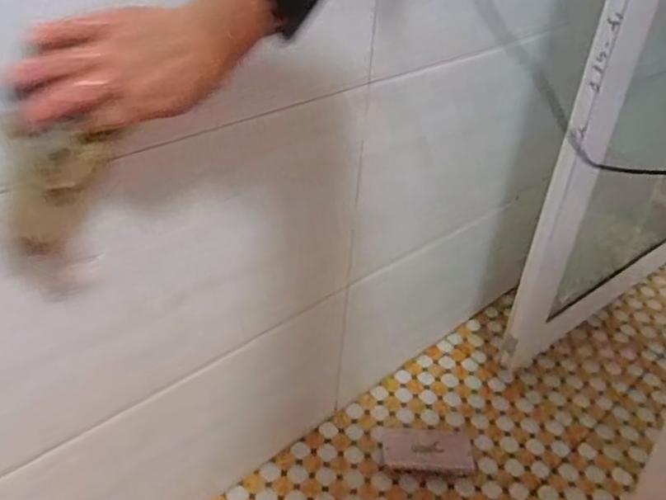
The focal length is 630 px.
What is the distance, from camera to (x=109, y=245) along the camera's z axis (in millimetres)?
567

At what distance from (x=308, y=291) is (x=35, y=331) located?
35.7 cm

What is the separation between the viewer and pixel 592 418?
1.088 metres

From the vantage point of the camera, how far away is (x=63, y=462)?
66.6cm

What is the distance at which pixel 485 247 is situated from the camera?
1149mm

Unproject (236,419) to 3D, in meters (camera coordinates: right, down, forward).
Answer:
(-0.134, 0.234, 0.872)

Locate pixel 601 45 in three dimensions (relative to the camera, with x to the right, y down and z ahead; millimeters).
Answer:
(330, -251, 776)

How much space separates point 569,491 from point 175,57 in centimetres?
86.0

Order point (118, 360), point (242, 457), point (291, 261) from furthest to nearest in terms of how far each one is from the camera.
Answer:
point (242, 457), point (291, 261), point (118, 360)

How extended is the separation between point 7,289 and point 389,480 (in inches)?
25.32

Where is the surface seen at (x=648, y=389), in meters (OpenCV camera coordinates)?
(0.573, 0.253, 1.147)

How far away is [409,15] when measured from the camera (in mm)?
715

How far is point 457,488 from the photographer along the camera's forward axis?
0.953m

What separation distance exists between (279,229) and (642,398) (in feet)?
2.576

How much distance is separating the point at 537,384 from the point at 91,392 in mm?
785

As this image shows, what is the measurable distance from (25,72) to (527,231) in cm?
95.7

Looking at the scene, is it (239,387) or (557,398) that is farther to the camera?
(557,398)

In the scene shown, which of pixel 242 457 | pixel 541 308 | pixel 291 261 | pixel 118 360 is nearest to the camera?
pixel 118 360

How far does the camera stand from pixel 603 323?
1.260 m

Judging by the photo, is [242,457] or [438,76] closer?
[438,76]

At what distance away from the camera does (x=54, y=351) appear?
0.593 metres

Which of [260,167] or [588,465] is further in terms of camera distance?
[588,465]

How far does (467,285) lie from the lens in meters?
1.173
